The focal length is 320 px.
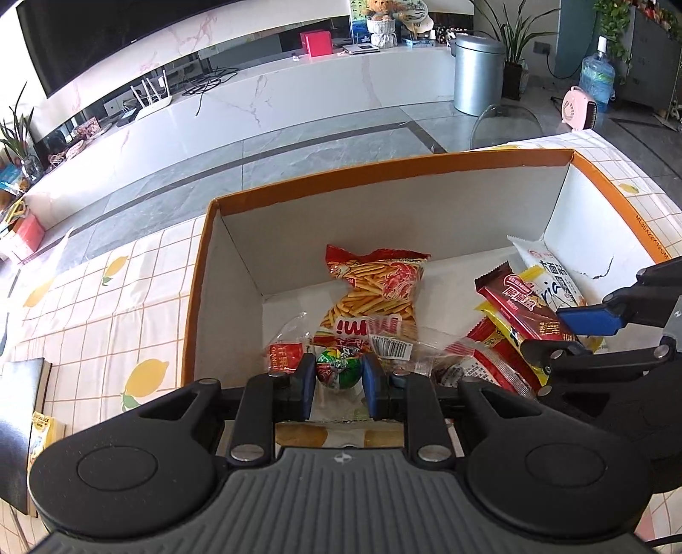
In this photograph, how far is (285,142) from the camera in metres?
1.253

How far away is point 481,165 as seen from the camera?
200 mm

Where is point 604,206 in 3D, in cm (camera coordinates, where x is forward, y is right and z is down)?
(17.6, 20.0, -6.0)

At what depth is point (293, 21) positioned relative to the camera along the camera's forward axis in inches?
43.69

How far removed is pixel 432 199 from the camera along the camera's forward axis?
0.218 meters

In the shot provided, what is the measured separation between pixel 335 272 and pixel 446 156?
11.7 centimetres

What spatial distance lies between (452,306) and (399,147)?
1047 millimetres

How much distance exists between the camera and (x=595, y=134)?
1.393 ft

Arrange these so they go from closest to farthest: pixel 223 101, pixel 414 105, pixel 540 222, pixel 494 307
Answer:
pixel 494 307 → pixel 540 222 → pixel 223 101 → pixel 414 105

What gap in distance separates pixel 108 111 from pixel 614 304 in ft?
6.317

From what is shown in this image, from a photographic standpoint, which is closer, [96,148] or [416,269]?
[416,269]

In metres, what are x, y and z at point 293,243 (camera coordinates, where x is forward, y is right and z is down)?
(0.232, -0.037, -0.030)

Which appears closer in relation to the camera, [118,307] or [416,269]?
[416,269]

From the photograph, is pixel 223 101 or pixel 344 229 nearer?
pixel 344 229

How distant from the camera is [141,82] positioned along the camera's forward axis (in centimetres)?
108.2

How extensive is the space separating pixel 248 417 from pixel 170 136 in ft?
5.000

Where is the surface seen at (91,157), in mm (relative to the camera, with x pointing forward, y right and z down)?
(1085, -1216, -618)

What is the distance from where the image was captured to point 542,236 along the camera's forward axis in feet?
0.886

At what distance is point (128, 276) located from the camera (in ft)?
1.046

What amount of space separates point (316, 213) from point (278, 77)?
127.8cm

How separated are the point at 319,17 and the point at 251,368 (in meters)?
1.627

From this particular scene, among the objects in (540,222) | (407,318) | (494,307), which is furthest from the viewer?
(540,222)

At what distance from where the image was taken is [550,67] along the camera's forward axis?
1.464 metres
